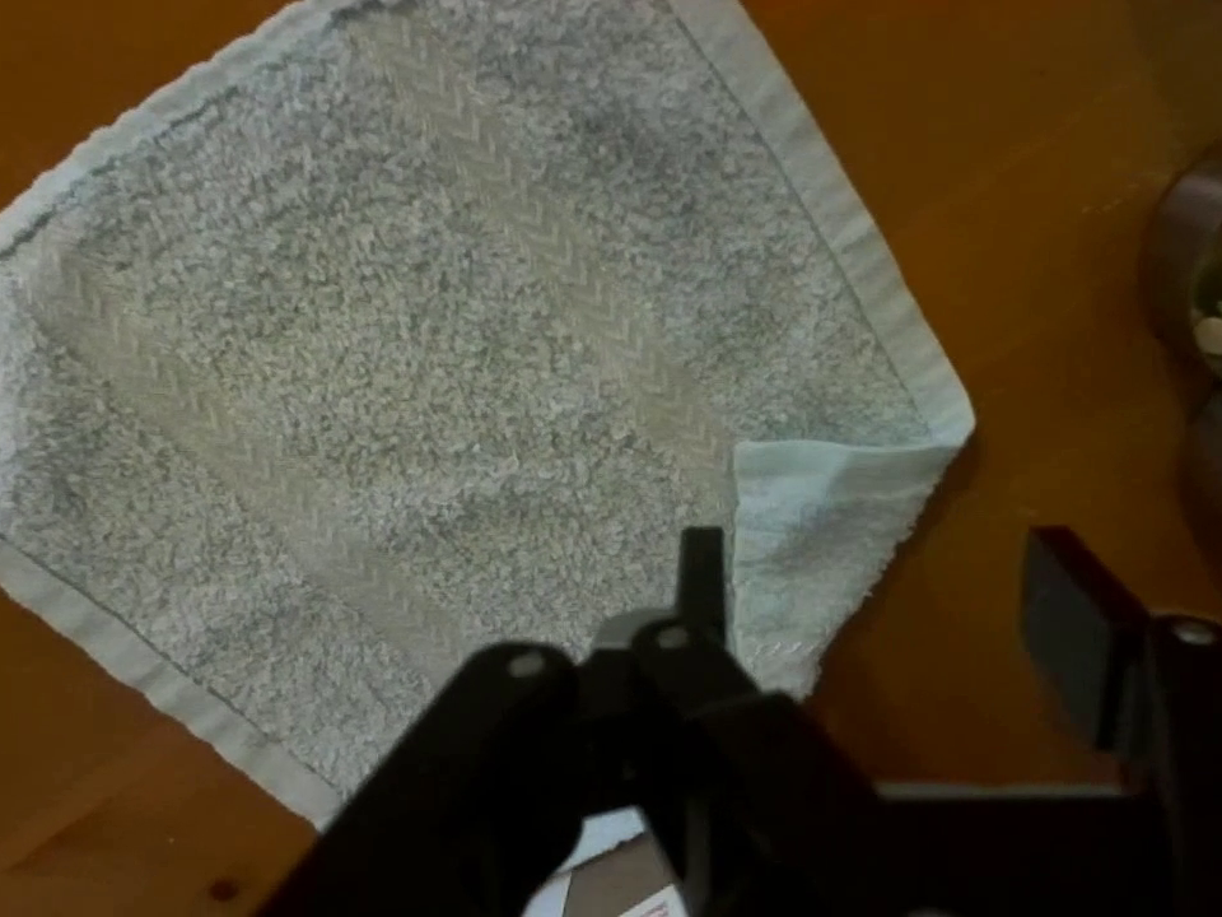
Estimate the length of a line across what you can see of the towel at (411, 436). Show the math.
Real size ≈ 23.2 cm
Edge pixels: (84, 647), (837, 163)
Size in the image = √((837 - 84)² + (647 - 163)²) = 895 px
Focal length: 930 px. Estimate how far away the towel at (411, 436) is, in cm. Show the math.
Distance from the camera = focal length · real size / size in the image = 930 · 23.2 / 895 = 24.1 cm
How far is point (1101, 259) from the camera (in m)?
0.245
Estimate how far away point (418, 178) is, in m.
0.211
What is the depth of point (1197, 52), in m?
0.225
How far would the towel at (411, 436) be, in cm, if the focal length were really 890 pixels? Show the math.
Distance from the camera = focal length · real size / size in the image = 890 · 23.2 / 895 = 23.1 cm
